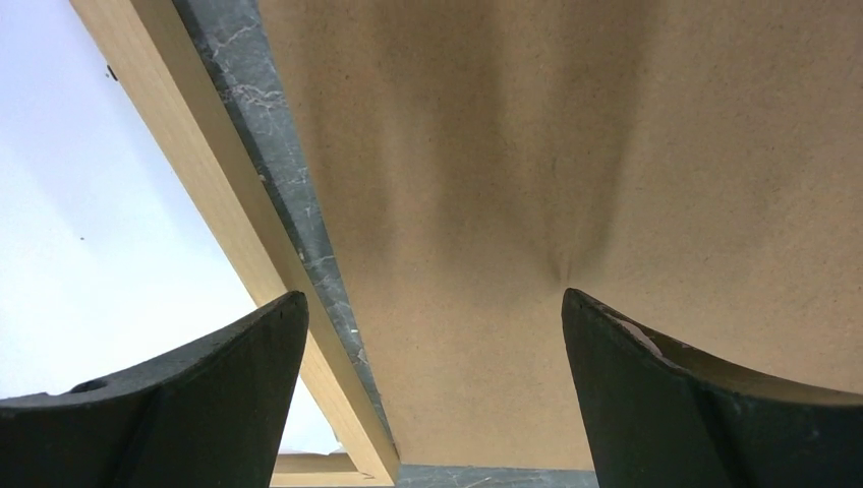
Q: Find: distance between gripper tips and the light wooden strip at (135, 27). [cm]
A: 11.1 centimetres.
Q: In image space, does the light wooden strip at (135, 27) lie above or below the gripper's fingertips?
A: Above.
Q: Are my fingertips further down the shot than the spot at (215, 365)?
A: No.
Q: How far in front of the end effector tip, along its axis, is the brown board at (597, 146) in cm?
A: 2.0 centimetres.
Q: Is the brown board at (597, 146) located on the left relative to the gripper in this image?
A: No.
